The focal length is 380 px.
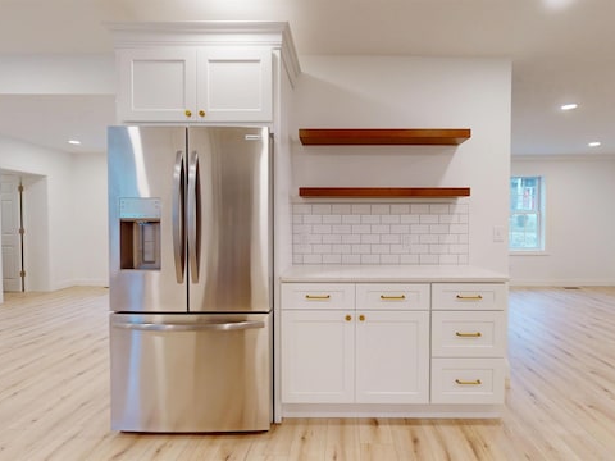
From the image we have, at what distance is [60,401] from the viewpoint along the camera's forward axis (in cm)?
269

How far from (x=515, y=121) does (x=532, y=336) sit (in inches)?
99.5

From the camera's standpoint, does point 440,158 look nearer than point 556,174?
Yes

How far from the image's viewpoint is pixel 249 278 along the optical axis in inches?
83.8

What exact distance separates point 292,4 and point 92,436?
2754 mm

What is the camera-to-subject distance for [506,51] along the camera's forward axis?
2.64 metres

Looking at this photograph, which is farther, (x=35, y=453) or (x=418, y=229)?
(x=418, y=229)

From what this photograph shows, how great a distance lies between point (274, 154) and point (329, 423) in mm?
1648

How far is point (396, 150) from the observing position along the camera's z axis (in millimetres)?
2791

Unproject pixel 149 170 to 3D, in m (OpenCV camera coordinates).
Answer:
(-0.85, -0.33, 2.14)

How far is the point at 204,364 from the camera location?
2148mm

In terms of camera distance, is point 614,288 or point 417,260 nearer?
point 417,260

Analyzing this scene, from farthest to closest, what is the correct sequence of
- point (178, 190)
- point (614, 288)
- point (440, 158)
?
point (614, 288) → point (440, 158) → point (178, 190)

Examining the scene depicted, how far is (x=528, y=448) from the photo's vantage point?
1.94 metres

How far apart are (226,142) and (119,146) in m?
0.57

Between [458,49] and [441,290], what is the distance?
5.78 feet

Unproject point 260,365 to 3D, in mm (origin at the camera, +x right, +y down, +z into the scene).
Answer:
(-255, 763, 2152)

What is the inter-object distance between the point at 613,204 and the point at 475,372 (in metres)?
6.47

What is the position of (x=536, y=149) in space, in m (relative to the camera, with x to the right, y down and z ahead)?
(3.88, -1.38, 6.04)

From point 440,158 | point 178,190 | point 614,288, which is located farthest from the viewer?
point 614,288

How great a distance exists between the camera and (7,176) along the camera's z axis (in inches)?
262

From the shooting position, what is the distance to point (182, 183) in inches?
83.2

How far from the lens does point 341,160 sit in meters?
2.82
